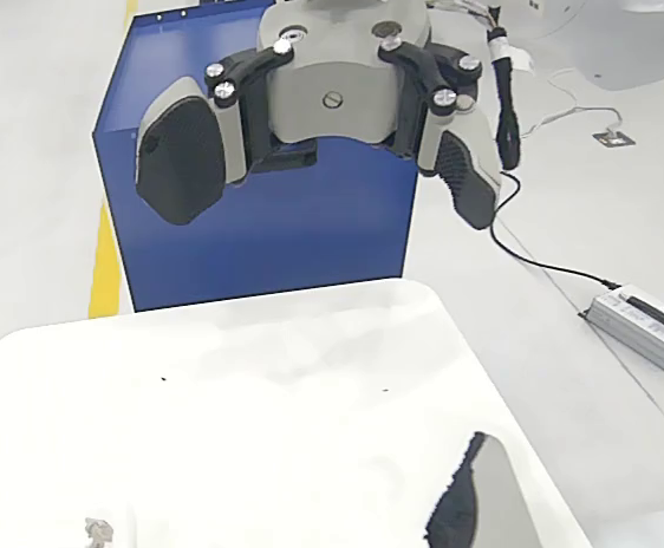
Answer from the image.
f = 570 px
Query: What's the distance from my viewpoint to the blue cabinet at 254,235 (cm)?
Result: About 80 centimeters.
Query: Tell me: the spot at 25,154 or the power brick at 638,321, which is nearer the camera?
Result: The power brick at 638,321.
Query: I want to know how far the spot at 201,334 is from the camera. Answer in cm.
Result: About 72 centimeters.
